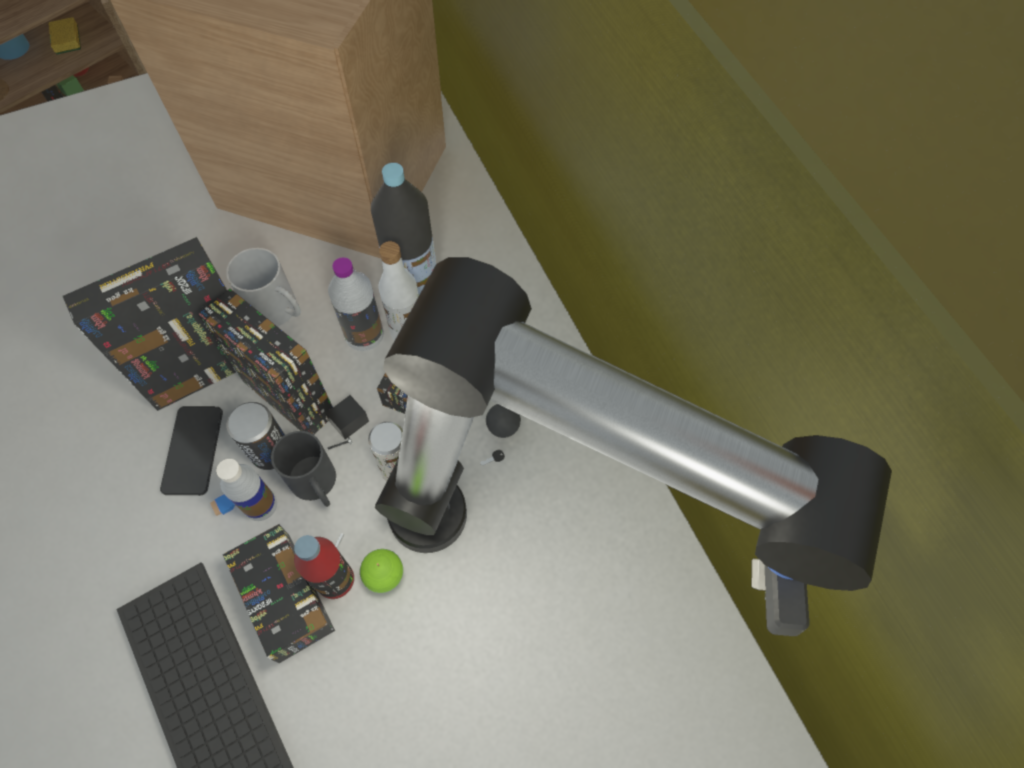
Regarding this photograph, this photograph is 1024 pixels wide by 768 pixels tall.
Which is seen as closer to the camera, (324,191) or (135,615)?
(135,615)

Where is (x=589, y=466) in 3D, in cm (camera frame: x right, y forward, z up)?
(12.4, 123.4, -13.2)

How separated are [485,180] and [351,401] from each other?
1.770ft

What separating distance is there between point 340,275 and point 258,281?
274 millimetres

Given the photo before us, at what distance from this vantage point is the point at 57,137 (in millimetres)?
1545

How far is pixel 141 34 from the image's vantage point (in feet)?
3.647

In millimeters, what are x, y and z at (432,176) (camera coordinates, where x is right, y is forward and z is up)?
(-155, 1505, 405)

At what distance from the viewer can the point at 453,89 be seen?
185.6cm

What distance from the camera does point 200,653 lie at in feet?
3.561

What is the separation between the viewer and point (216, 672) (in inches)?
42.40

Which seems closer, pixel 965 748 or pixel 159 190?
pixel 965 748

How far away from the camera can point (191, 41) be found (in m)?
1.087

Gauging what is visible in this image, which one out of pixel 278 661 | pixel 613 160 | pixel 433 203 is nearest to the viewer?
pixel 278 661

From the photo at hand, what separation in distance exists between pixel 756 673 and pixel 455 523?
1.577ft

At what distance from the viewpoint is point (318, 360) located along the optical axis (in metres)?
1.318

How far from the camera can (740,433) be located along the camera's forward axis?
0.637 m

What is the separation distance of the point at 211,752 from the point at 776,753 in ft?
2.500
